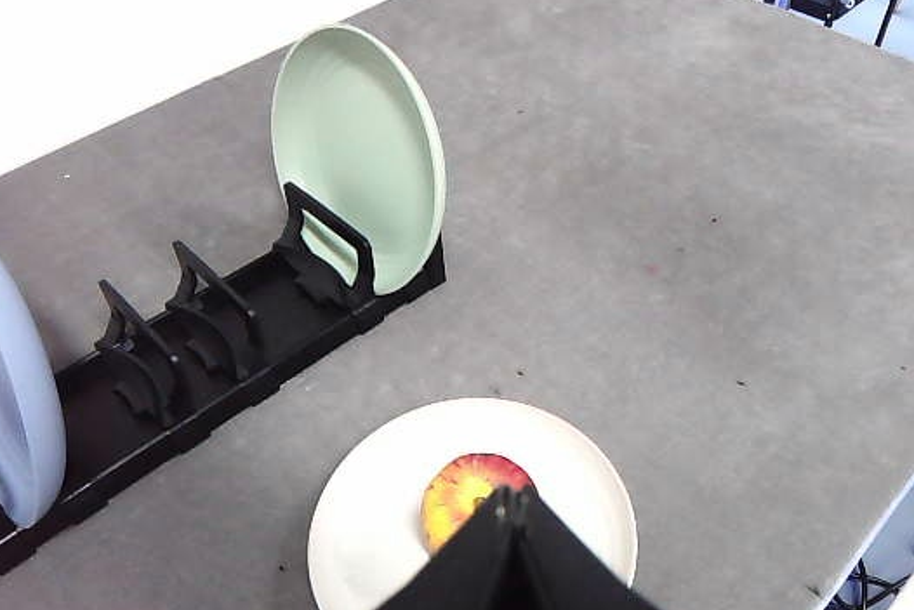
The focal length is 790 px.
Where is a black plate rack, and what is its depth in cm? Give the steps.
Location: (165, 377)
Endpoints: (100, 281), (205, 437)
Size in pixels = √((205 − 100)² + (437 − 281)²) = 188 px
Real size ≈ 13.2 cm
Depth = focal length × real size / size in pixels = 790 × 13.2 / 188 = 55.5 cm
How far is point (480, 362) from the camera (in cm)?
61.2
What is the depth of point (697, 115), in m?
0.818
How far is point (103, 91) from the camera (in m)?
0.796
